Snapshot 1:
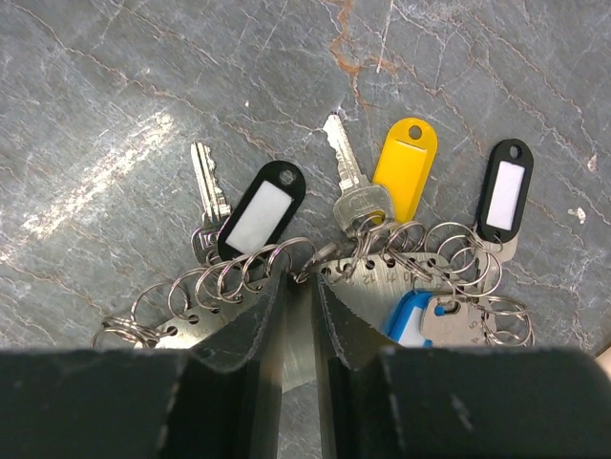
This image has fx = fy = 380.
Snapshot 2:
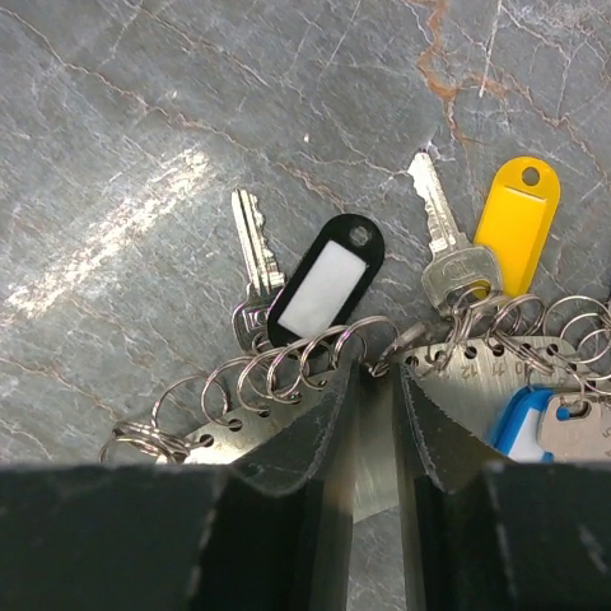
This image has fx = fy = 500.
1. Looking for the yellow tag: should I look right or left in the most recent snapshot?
right
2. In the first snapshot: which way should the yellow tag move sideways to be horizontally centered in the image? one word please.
left
